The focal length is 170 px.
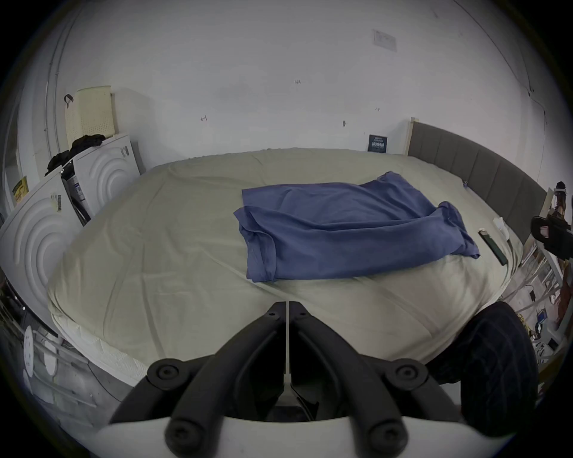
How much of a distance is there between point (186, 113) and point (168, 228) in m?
1.028

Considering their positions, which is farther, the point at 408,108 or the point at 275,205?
the point at 408,108

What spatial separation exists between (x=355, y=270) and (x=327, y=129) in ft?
3.682

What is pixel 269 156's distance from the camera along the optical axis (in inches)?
33.59

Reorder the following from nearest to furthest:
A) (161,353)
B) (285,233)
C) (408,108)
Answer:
(161,353) → (285,233) → (408,108)

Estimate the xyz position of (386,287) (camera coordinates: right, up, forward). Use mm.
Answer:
(168, -98, 243)

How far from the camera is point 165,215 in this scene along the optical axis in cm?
41.8

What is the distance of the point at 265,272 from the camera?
26.2cm

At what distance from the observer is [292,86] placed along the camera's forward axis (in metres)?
0.848

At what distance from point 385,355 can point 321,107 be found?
4.206 ft

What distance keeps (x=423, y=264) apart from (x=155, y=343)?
49.8 cm

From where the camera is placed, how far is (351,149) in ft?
3.771

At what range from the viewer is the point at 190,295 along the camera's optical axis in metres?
0.239

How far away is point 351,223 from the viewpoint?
358 mm

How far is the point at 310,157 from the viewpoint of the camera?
32.27 inches

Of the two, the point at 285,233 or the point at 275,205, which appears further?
the point at 275,205

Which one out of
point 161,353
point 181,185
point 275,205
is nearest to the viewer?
point 161,353

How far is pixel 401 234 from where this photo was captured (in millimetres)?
320

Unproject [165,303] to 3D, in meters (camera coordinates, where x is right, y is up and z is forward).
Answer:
(-0.204, -0.124, 0.221)

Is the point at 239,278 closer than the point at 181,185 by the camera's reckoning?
Yes

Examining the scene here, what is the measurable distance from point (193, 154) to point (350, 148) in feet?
3.892

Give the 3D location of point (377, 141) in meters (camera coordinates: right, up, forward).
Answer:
(0.723, 0.701, 1.109)

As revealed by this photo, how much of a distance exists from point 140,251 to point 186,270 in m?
0.172
